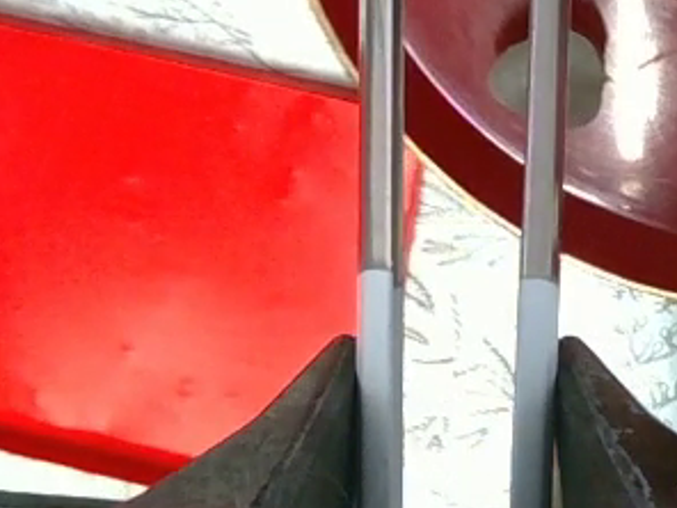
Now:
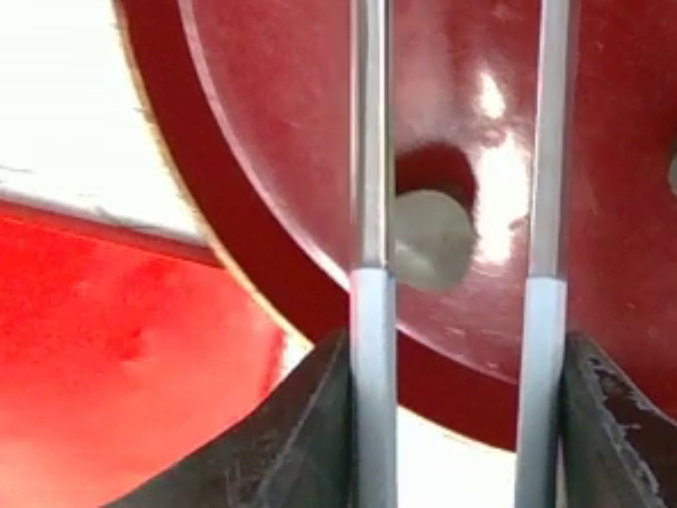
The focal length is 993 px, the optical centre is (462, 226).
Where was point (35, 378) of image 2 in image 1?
[201, 218]
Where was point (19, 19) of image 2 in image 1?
out of view
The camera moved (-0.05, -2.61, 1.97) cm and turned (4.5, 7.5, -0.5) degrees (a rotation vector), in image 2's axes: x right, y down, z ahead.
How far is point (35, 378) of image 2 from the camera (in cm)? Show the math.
Match in image 1: (201, 218)
Lens distortion: small
Without the rotation = (201, 218) rotated by (-4.5, -7.5, 0.5) degrees = (55, 295)
Parallax in y = 295 − 378 = -83 px
Pixels from centre = 295 − 226 = 69 px
Depth = (focal length × move down − pixels from centre × move ahead) ÷ parallax = (993 × (-2.61) − 69 × 1.97) ÷ (-83) = (-2591.73 − 135.93) ÷ (-83) = -2727.66 ÷ (-83) = 32.9 cm
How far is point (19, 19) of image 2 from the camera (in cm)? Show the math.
Match in image 1: out of view, so can't triangulate
Depth ≈ 27.4 cm
